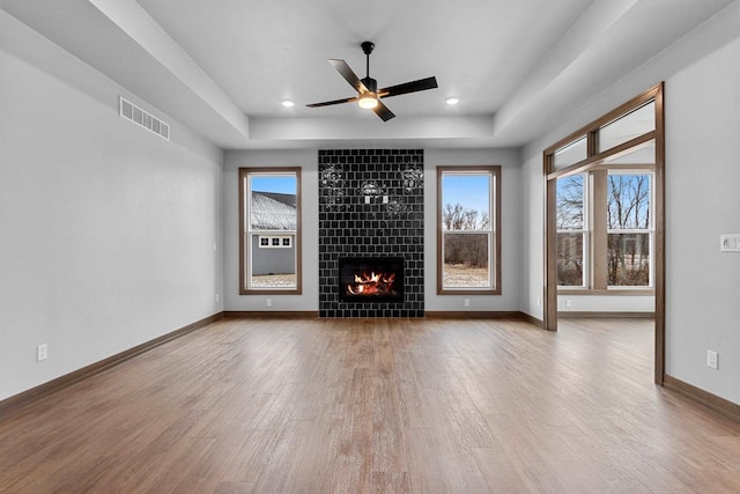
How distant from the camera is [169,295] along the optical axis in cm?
470

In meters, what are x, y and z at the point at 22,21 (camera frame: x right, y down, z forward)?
(-2.51, -1.63, 2.68)

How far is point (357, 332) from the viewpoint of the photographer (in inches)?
204

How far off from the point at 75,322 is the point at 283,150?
404cm

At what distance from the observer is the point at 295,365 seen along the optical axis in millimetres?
3645

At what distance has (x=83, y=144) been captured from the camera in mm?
3326

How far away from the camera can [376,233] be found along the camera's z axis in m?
6.35

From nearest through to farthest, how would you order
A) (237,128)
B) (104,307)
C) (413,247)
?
(104,307), (237,128), (413,247)

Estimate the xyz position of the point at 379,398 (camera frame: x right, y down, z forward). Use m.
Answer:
(0.07, 1.14, 2.79)

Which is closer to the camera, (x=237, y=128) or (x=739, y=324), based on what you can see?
(x=739, y=324)

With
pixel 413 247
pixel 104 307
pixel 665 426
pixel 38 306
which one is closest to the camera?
pixel 665 426

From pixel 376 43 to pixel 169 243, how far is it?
344 centimetres

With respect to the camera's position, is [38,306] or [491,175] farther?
[491,175]

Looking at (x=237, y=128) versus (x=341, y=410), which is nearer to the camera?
(x=341, y=410)

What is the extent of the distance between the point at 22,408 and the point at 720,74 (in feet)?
17.9

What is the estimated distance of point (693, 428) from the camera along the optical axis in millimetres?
2322

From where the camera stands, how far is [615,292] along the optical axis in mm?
6289

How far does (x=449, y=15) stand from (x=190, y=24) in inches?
88.5

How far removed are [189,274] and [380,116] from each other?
3.41 metres

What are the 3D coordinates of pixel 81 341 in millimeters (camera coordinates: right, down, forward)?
(-2549, 838, 3273)

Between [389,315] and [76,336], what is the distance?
4241mm

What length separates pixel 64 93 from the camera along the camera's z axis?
3121mm

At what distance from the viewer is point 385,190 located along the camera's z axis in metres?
6.32
